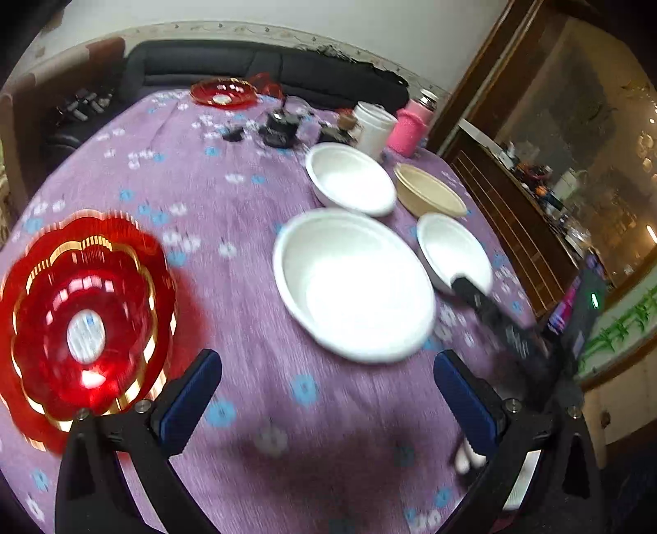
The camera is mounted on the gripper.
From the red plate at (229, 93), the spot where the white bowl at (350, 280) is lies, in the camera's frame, 27 centimeters right, 46 centimeters down and 22 centimeters back.
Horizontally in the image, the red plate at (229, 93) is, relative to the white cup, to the left.
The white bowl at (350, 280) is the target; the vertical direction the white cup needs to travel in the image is down.
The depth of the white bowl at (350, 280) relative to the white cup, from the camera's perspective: closer.
